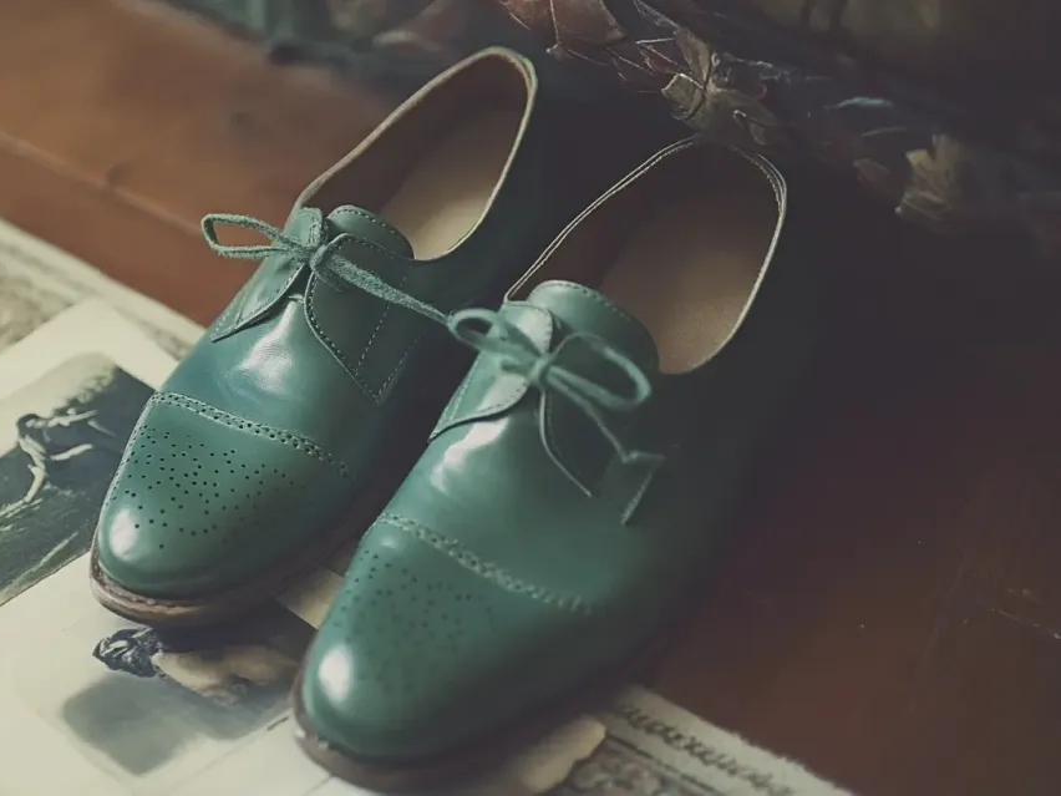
Where along the depth axis is the vintage photograph at (4, 487), counting from the camera?
That's 27.2 inches.
Is the gap between the camera and the perforated toe cap at (424, 653) smaller than 30 inches? Yes or no?
Yes.
Compute the depth of the green leather shoe at (568, 476) in camera coordinates.
Estimated at 23.1 inches.
I need the actual distance from the green leather shoe at (568, 476) to the vintage photograph at (4, 487), not the on-screen one.
Estimated: 9.0 inches.
How far would I have to move to get from the spot at pixel (644, 373) to the perforated toe cap at (424, 653) in a straight line?
Best guess: 4.5 inches.
From the camera, how far is the spot at pixel (375, 684)?
22.0 inches from the camera.
I want to know how far the spot at pixel (375, 684) is from the spot at pixel (803, 667).
Roughly 6.3 inches.
From the camera, how far is the spot at pixel (803, 667)?
Close to 24.4 inches.
